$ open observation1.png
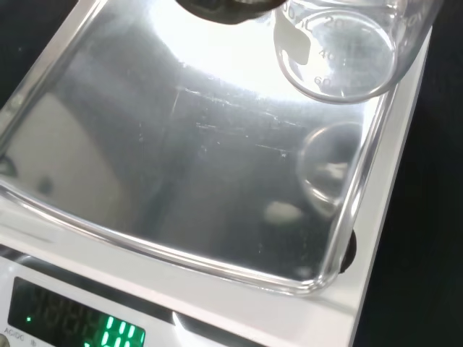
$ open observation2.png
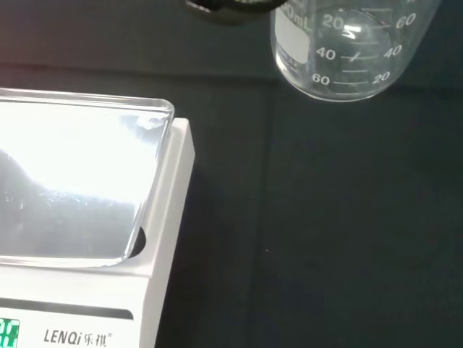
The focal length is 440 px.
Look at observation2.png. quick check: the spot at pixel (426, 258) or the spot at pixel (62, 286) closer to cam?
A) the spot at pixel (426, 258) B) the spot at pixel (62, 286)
B) the spot at pixel (62, 286)
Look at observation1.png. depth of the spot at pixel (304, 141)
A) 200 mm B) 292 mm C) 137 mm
A) 200 mm
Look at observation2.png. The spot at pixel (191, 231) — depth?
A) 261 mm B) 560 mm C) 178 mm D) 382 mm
D) 382 mm
